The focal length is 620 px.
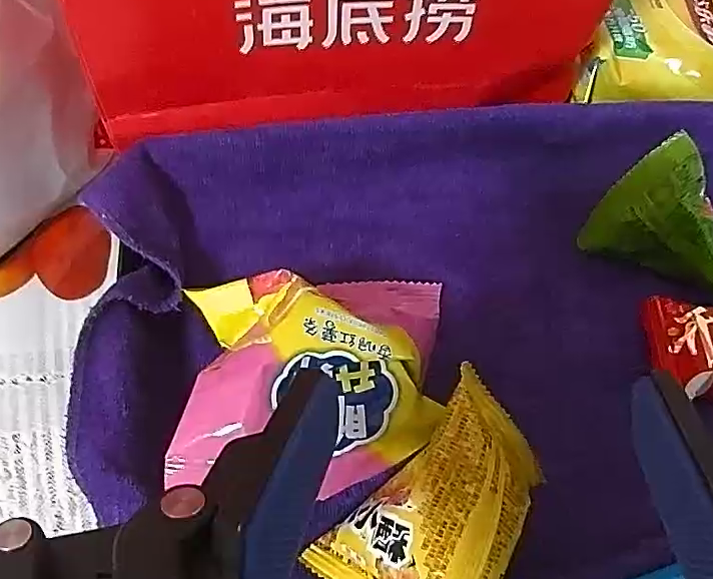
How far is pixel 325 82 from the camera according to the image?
0.249 m

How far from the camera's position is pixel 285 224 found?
10.85 inches

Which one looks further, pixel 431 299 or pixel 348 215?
pixel 348 215

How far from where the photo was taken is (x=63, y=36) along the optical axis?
10.09 inches

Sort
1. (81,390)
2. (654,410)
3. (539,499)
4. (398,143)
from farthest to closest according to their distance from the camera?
(398,143) > (539,499) > (81,390) > (654,410)

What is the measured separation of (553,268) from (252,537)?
0.221 metres

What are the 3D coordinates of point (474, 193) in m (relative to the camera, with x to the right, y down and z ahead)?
(0.055, -0.045, 0.285)

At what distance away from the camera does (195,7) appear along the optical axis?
20.5cm

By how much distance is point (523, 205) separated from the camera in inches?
11.12

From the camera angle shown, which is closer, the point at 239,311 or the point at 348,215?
the point at 239,311

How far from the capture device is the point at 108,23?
0.662 feet

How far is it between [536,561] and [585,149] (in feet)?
0.641

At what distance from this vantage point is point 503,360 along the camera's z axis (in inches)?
9.83

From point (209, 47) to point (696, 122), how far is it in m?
0.245

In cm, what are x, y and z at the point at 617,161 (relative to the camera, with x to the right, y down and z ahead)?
(13.1, -6.4, 28.8)

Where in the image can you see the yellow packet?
(438, 501)

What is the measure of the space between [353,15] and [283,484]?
0.185 meters

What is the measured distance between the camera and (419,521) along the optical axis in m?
0.175
